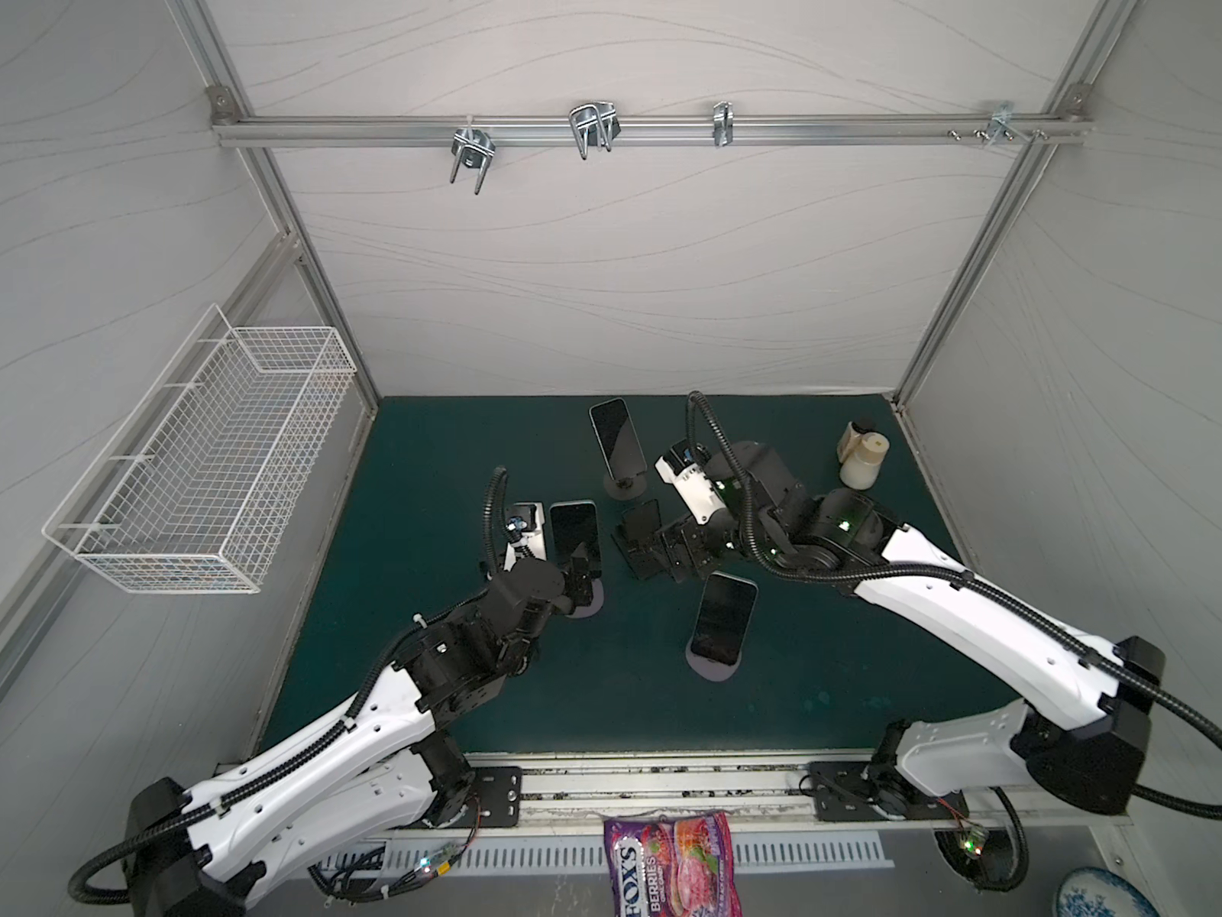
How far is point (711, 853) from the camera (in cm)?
69.0
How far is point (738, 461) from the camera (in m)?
0.506
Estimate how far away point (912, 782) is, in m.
0.635
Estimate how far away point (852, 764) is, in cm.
77.6
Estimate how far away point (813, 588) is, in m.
0.493
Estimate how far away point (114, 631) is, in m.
0.613
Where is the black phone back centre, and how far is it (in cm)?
(615, 426), 103.9 cm
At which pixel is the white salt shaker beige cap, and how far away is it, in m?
(861, 471), 1.063 m
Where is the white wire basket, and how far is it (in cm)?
(198, 484), 69.6 cm
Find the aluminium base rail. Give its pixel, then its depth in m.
(755, 796), 0.764 m
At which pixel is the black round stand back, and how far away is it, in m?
(619, 488), 1.101 m
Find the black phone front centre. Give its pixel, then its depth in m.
(726, 628), 0.786 m
